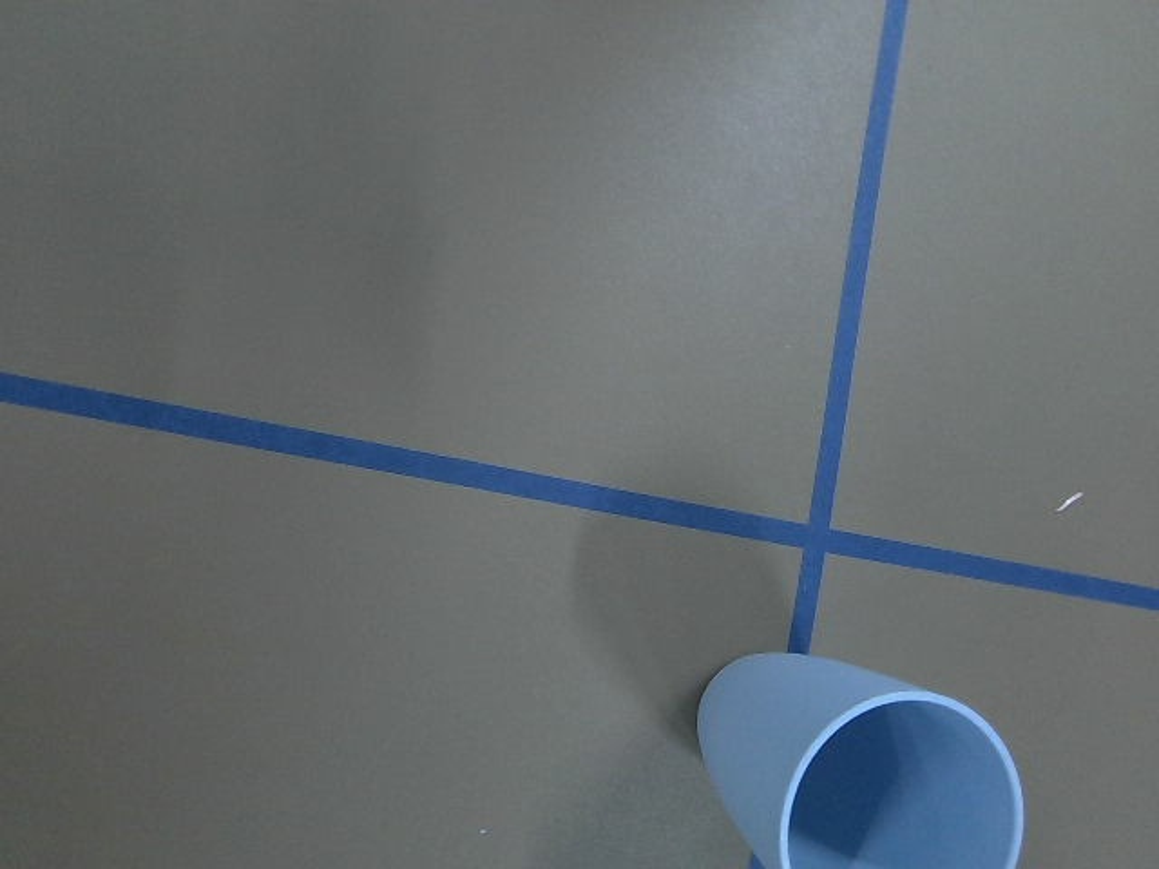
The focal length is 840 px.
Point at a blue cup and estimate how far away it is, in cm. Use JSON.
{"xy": [859, 737], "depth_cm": 31.9}
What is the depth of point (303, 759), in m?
0.309
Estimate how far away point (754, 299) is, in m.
0.348
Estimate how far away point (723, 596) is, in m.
0.343
